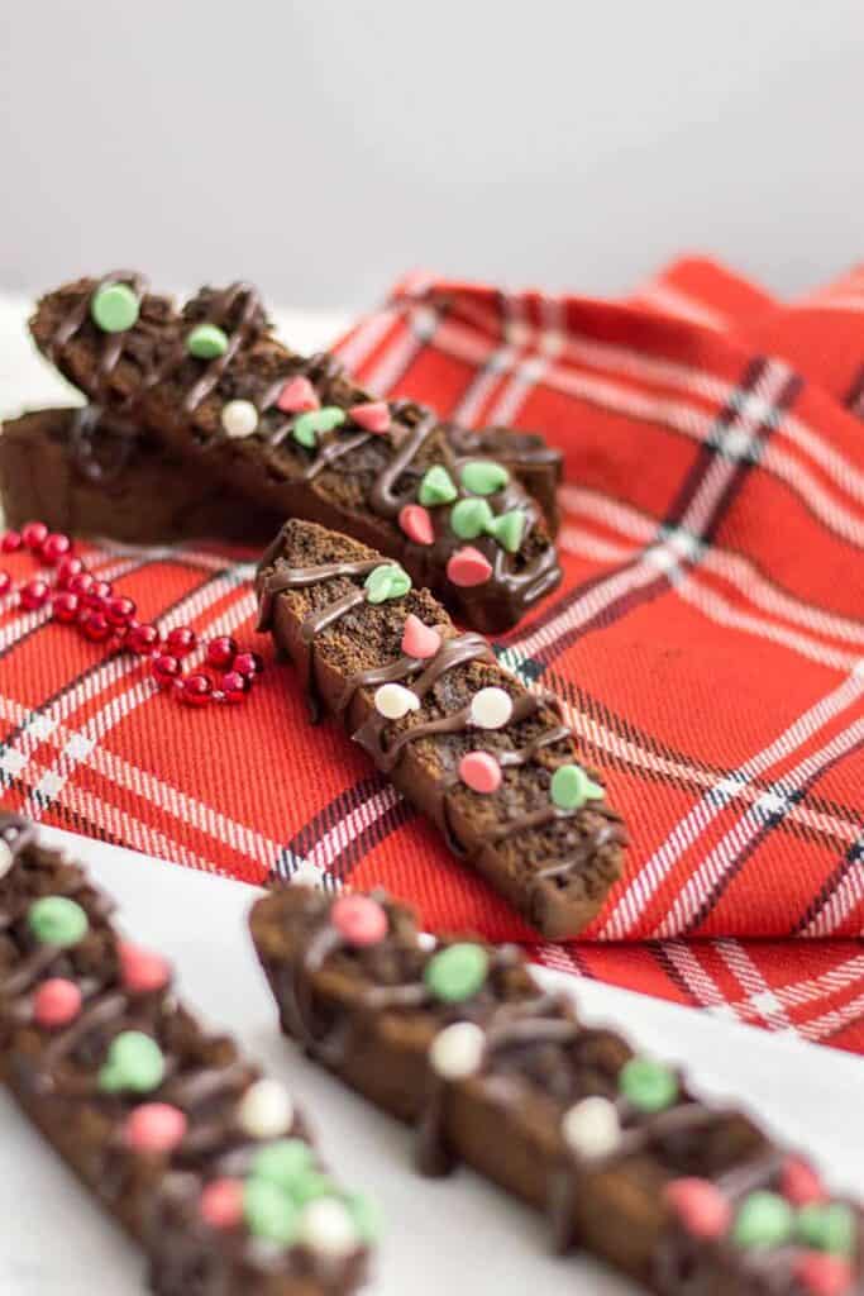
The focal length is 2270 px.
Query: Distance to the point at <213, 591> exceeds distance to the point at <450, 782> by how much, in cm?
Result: About 6.5 cm.
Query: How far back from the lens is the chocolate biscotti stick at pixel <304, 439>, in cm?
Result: About 44.5 cm.
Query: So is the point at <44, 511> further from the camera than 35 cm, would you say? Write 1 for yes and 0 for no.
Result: 1
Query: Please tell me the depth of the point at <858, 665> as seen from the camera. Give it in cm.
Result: About 45.0 cm.
